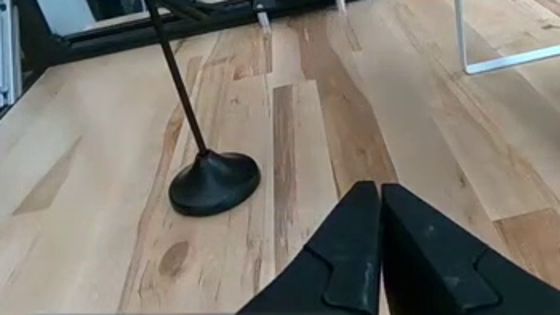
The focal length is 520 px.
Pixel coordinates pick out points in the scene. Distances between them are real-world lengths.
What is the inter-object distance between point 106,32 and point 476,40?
1.644 ft

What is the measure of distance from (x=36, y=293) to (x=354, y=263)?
1.128ft

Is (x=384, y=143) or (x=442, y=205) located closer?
(x=442, y=205)

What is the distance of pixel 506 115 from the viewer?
39.4cm

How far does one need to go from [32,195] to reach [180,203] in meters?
0.153

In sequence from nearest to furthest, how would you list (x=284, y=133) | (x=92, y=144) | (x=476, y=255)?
(x=476, y=255)
(x=284, y=133)
(x=92, y=144)

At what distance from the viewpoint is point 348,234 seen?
0.079 m

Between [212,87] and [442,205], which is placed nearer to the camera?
[442,205]

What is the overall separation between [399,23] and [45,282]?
445mm

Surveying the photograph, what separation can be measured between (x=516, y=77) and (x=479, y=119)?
75 mm

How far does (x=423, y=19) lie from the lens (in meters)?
0.590

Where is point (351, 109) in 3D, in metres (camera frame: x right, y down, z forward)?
(0.064, -0.043, 0.461)

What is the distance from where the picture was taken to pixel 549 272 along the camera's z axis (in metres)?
0.270

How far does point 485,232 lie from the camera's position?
0.304 m

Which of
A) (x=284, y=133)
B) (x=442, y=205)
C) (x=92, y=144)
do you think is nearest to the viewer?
(x=442, y=205)

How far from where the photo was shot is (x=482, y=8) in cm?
57.8

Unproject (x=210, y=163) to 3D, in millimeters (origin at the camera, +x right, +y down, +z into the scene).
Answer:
(-51, 4, 399)

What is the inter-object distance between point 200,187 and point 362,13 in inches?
14.36

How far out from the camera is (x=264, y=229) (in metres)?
0.358

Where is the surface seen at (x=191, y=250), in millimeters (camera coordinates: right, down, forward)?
(-58, 61, 359)

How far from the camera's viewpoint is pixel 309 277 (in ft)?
0.220

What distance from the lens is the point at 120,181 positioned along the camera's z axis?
1.487ft

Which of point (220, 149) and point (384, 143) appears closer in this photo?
point (384, 143)
